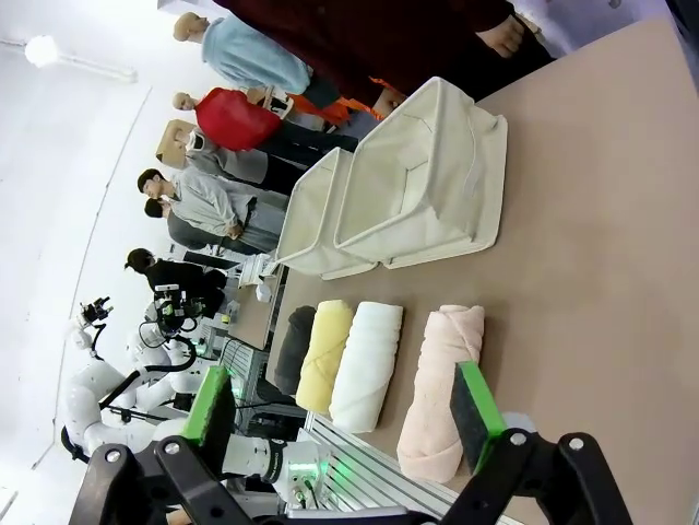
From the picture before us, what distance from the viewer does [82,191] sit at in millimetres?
4418

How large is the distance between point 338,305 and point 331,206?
19.4 centimetres

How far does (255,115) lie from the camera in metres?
3.136

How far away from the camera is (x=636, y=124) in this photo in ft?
1.111

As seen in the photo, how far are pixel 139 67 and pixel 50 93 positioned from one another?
148.6 centimetres

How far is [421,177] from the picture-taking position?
2.357 ft

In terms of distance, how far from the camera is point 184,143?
4.697 metres

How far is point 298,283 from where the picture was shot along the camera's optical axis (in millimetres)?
1185

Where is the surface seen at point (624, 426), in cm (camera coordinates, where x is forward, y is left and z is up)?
(28.0, -25.1, -14.3)

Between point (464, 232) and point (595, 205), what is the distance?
0.175 meters

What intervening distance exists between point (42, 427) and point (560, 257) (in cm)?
566.4

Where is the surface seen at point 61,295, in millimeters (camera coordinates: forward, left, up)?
(4101, 3720, -327)

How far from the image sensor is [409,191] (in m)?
0.746

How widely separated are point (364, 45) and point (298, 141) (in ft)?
8.791

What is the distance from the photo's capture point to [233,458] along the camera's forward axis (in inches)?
37.18

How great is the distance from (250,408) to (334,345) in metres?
1.537

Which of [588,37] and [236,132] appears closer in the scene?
[588,37]

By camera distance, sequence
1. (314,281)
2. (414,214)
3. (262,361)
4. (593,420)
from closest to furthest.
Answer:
1. (593,420)
2. (414,214)
3. (314,281)
4. (262,361)

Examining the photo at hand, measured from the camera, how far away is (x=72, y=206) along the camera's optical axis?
431.9 cm

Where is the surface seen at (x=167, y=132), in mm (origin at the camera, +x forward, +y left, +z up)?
(4618, 2427, 1820)

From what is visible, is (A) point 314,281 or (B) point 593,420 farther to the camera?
(A) point 314,281

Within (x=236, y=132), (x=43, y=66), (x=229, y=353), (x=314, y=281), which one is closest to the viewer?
(x=314, y=281)

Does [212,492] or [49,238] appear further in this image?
[49,238]
